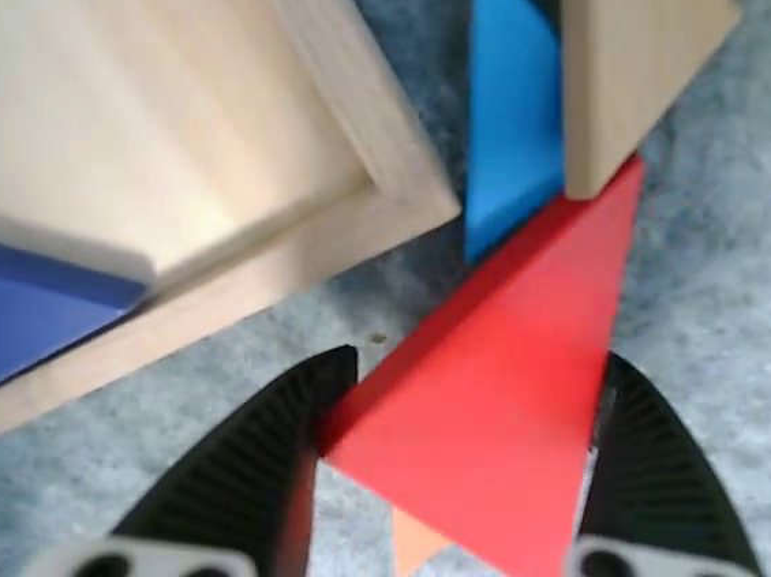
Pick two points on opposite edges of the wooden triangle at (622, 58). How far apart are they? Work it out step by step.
Real span: about 2.0 cm
Endpoints: (564, 60), (708, 57)
Apparent span = sqrt((708 - 564)^2 + (60 - 57)^2) = 144 px
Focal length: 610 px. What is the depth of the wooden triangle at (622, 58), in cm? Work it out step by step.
Depth = focal length * real span / apparent span = 610 * 2.0 / 144 = 8.5 cm
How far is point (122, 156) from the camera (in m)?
0.11
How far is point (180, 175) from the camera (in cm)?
11.1
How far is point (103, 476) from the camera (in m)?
0.15
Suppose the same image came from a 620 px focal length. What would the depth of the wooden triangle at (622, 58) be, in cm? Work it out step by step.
Depth = focal length * real span / apparent span = 620 * 2.0 / 144 = 8.6 cm
